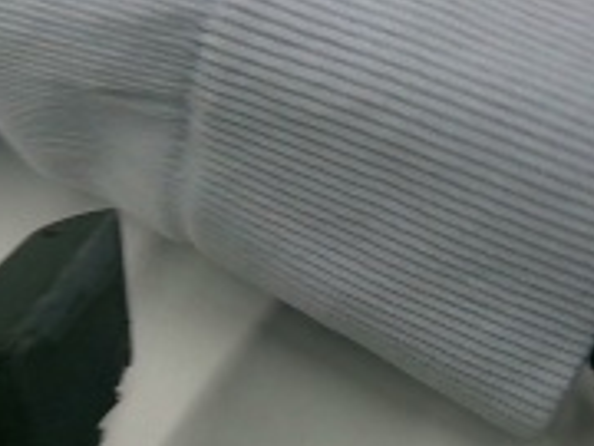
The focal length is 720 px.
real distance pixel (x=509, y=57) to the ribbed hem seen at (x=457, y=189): 17 mm
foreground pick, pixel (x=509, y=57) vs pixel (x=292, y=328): pixel (x=509, y=57)
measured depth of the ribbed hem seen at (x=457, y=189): 92 mm
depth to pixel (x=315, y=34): 93 mm
